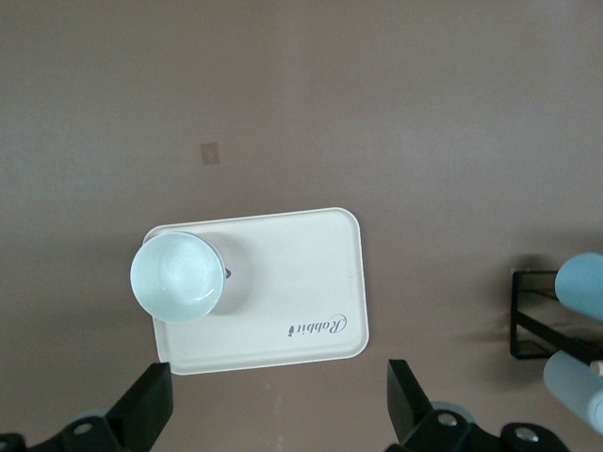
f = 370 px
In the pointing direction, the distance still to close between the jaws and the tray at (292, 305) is 36.0 cm.
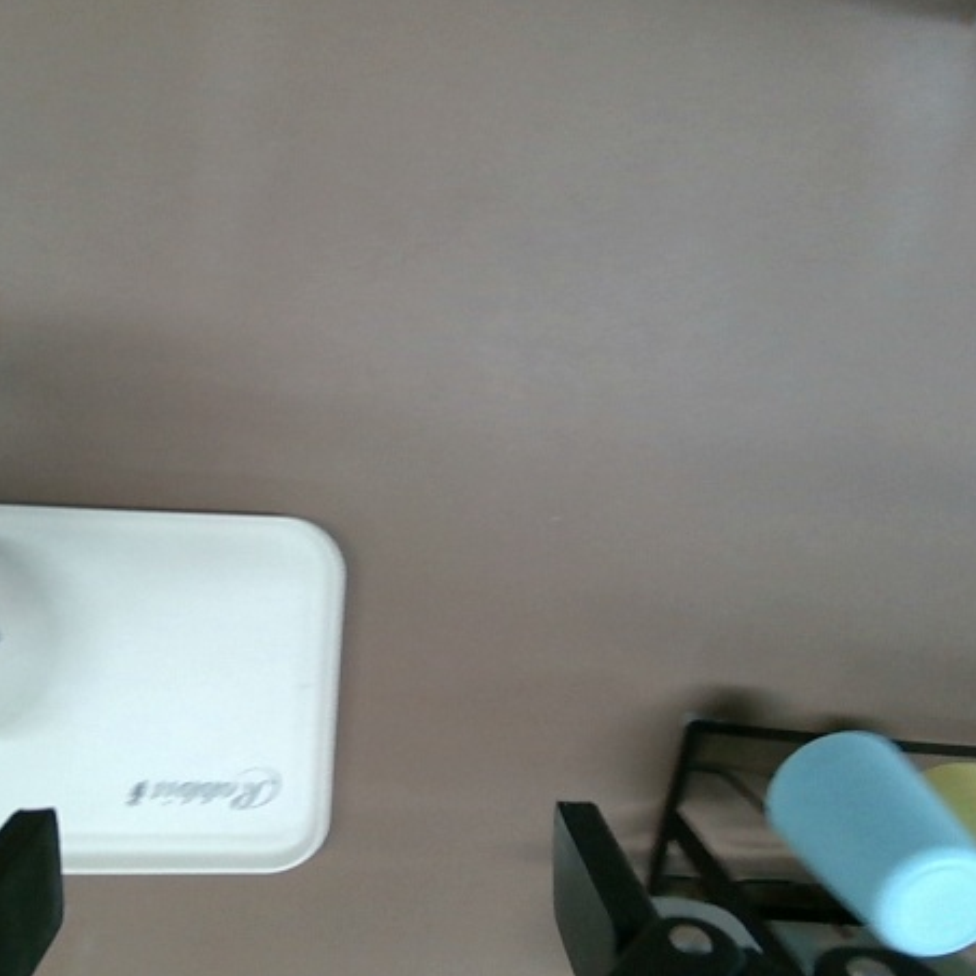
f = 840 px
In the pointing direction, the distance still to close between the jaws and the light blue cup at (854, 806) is 21.4 cm.
